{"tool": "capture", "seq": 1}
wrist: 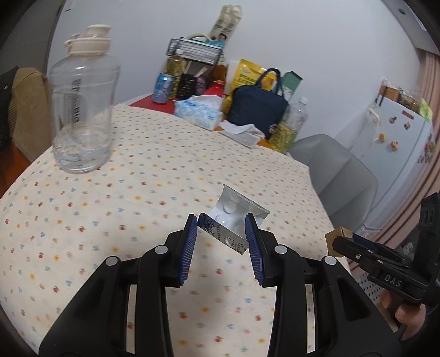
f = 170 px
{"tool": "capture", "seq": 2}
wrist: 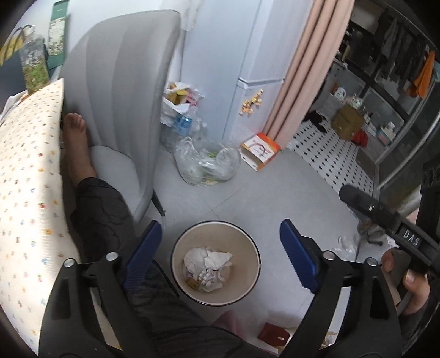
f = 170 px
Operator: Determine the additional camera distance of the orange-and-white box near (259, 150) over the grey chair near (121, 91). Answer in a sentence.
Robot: The offset in depth of the orange-and-white box near (259, 150) relative to the grey chair near (121, 91) is 789 millimeters.
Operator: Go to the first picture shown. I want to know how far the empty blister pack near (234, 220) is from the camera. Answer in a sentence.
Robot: The estimated depth of the empty blister pack near (234, 220) from the camera is 130 millimeters.
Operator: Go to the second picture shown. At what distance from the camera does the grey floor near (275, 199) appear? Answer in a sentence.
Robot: The grey floor near (275, 199) lies at roughly 1078 millimeters from the camera.
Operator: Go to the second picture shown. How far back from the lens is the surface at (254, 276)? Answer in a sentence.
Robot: The surface at (254, 276) is at a depth of 406 millimeters.
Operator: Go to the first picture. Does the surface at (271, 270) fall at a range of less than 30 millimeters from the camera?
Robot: No
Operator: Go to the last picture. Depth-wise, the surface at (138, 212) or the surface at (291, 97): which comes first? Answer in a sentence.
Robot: Out of the surface at (138, 212) and the surface at (291, 97), closest to the camera is the surface at (138, 212).
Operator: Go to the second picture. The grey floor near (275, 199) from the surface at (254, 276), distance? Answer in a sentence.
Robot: The estimated distance from the surface at (254, 276) to the grey floor near (275, 199) is 735 millimeters.
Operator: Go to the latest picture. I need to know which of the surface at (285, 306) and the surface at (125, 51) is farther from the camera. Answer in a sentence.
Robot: Given the surface at (285, 306) and the surface at (125, 51), the farther one from the lens is the surface at (285, 306).
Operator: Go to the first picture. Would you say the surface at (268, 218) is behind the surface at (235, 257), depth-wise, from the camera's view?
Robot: Yes
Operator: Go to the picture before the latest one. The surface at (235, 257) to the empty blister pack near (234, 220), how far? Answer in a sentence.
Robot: Going straight from the surface at (235, 257) to the empty blister pack near (234, 220) covers 108 millimeters.
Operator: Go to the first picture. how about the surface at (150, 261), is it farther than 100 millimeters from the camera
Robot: No
